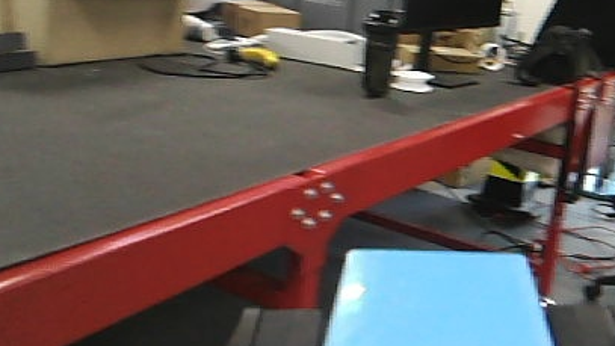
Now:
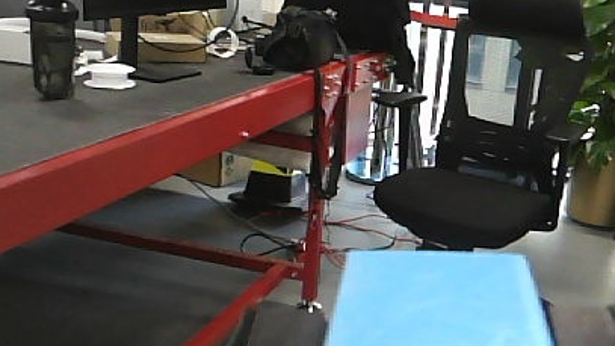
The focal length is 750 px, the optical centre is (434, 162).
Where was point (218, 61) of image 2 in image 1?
[489, 72]
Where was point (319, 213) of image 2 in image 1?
[560, 216]
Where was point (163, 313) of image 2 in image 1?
hidden
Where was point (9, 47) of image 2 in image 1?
[337, 55]
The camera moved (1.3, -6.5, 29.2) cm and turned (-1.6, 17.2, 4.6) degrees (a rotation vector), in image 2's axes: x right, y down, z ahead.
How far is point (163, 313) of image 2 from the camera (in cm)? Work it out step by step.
In image 1: hidden, so can't triangulate
Estimated depth ~ 232.6 cm
